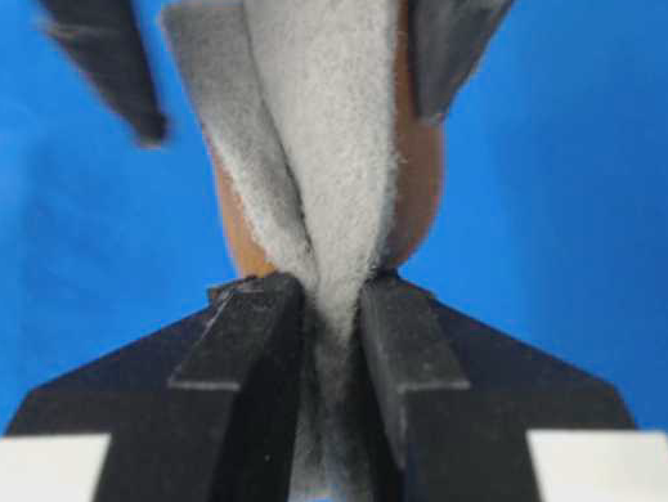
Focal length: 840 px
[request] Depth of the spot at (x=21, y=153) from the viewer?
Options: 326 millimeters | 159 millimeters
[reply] 326 millimeters
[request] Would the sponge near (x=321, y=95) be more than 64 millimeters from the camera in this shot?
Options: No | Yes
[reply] Yes
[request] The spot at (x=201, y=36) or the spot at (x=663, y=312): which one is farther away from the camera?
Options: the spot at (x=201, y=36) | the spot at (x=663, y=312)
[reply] the spot at (x=663, y=312)
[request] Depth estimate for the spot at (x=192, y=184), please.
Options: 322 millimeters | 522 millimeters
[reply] 322 millimeters
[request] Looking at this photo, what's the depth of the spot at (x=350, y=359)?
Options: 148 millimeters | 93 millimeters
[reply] 148 millimeters
